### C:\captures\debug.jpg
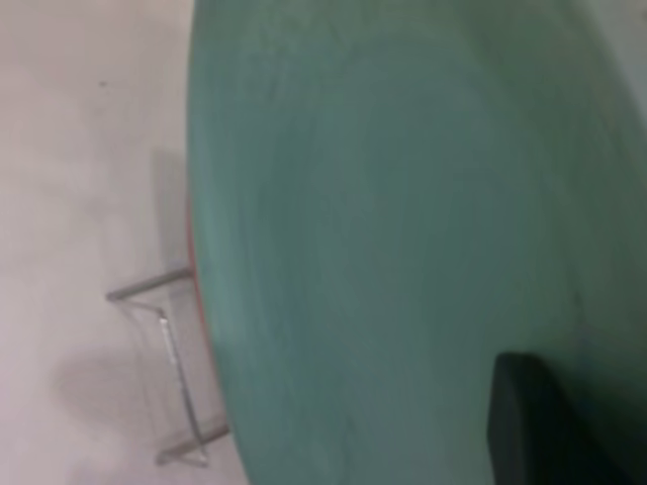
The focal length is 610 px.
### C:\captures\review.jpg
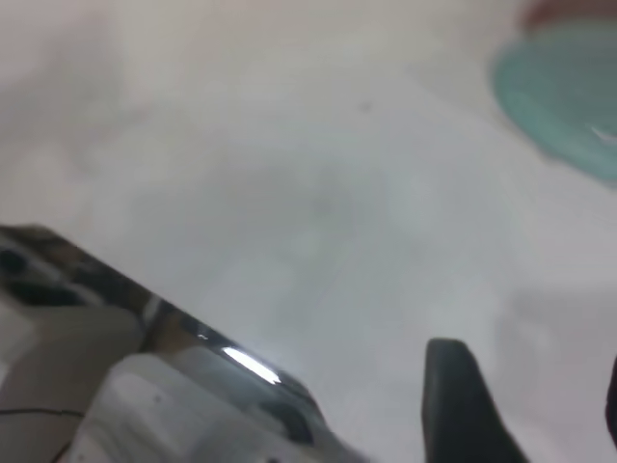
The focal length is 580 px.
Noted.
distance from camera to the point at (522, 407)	45.2 centimeters
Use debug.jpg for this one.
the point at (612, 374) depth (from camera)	10.4 centimeters
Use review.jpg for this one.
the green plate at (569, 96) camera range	45.3 centimeters
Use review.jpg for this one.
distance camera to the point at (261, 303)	52.1 centimeters
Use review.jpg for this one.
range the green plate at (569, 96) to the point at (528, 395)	23.1 centimeters
